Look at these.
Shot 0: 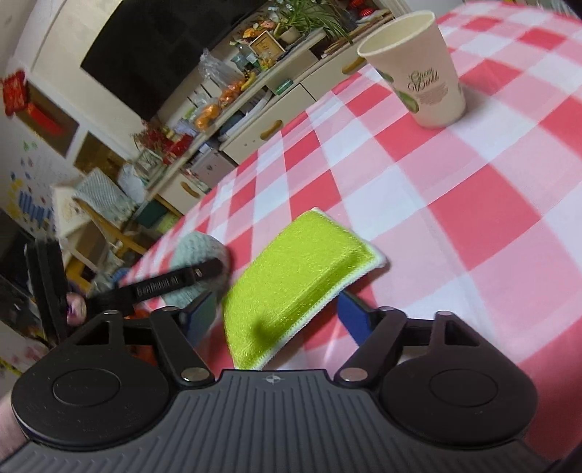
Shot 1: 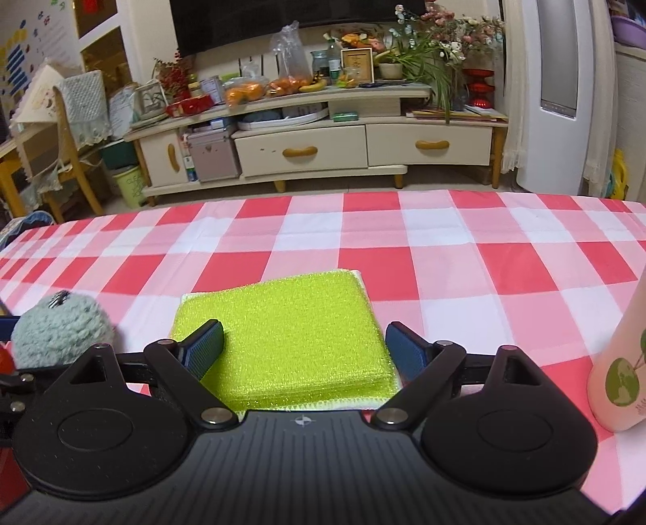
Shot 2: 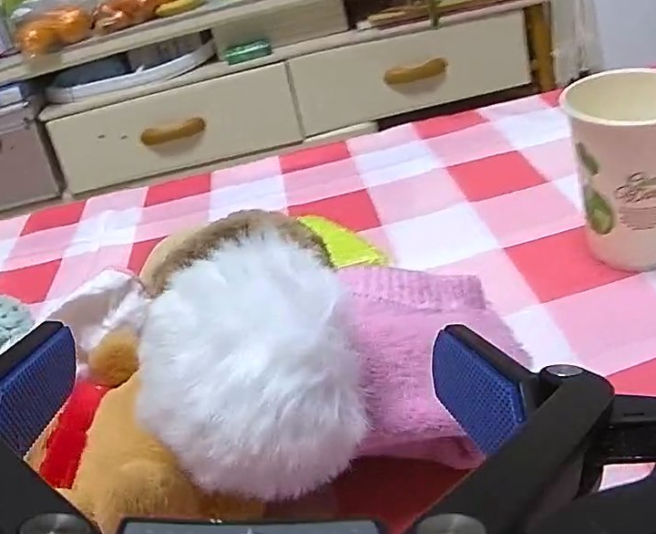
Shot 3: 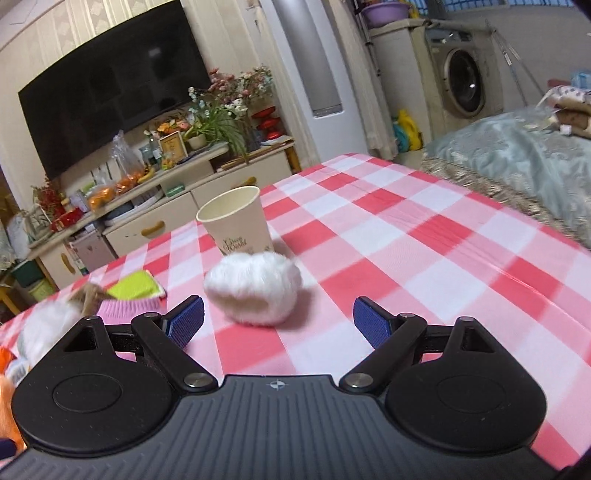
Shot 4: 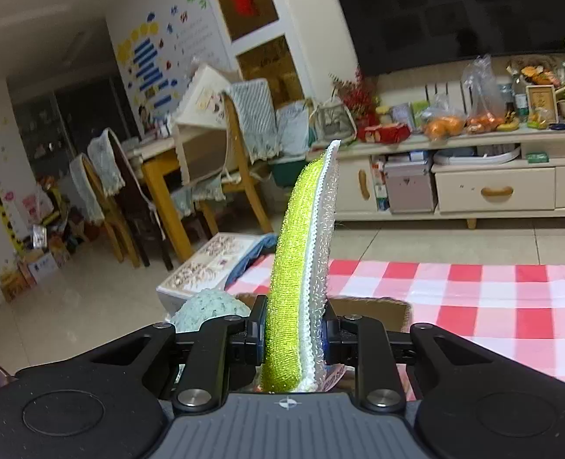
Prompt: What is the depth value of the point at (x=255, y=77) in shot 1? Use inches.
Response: Maybe 42.2 inches.

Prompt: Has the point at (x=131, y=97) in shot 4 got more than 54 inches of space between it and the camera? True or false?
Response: True

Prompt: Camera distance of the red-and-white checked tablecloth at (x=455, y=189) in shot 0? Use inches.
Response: Approximately 5.3 inches.

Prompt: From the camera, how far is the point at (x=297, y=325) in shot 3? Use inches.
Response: 8.3 inches, roughly.

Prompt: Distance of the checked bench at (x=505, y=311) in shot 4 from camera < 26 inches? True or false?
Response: True

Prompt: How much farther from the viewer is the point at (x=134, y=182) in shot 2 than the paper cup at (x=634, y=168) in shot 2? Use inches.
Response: 41.3 inches more distance.

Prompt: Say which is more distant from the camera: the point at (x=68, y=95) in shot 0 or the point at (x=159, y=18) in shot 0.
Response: My answer is the point at (x=68, y=95) in shot 0.

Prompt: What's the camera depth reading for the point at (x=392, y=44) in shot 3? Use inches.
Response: 49.1 inches or so.

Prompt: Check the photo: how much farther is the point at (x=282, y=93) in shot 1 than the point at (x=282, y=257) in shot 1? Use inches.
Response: Just about 29.9 inches.

